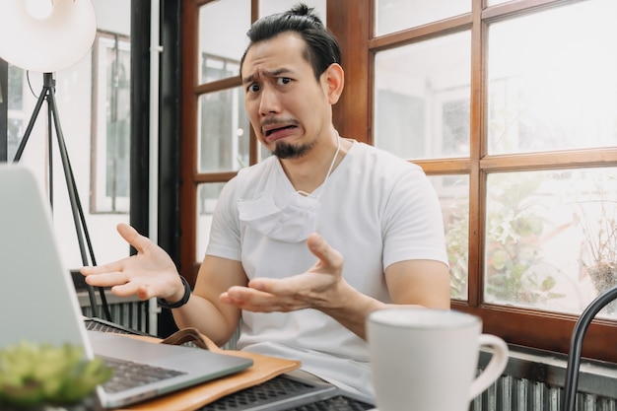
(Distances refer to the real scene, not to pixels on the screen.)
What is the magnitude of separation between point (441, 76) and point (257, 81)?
0.52 metres

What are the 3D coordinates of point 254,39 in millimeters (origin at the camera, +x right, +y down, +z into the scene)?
(-126, -389, 1316)

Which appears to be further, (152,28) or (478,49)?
(152,28)

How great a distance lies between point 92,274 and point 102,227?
1.54m

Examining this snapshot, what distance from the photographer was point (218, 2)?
88.6 inches

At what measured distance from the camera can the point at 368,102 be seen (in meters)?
1.64

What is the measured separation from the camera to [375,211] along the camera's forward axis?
3.84 feet

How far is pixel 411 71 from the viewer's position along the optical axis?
1562mm

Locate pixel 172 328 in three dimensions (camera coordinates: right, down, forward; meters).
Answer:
(-0.57, 0.52, 2.37)

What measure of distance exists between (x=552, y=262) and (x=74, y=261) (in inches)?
70.5

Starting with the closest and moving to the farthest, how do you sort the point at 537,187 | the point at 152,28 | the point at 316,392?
the point at 316,392
the point at 537,187
the point at 152,28

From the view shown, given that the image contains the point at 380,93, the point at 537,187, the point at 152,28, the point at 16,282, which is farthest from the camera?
the point at 152,28

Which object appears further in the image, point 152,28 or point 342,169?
point 152,28

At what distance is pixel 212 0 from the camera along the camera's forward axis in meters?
2.26

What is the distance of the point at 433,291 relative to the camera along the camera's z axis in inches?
40.2

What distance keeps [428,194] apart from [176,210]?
4.84 ft

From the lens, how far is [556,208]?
1.27 m

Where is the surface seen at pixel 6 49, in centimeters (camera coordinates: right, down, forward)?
(-86, -45, 160)

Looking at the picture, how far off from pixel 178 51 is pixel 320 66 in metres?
1.26

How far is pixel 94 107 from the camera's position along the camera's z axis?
2.28m

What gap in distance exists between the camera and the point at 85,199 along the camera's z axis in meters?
2.28

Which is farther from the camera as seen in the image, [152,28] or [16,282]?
[152,28]

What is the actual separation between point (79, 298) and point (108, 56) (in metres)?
0.98
